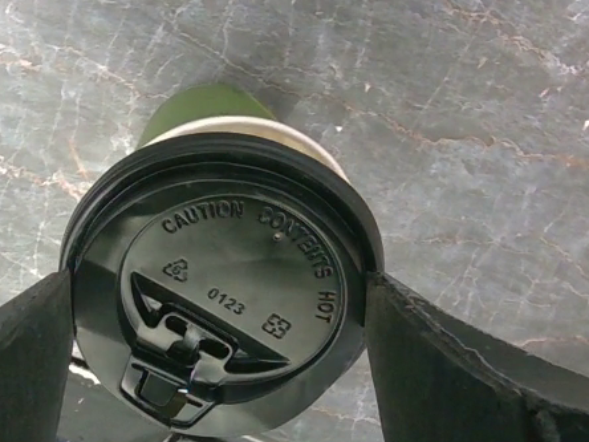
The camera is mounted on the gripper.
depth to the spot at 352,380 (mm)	373
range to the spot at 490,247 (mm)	345
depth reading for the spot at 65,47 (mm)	250
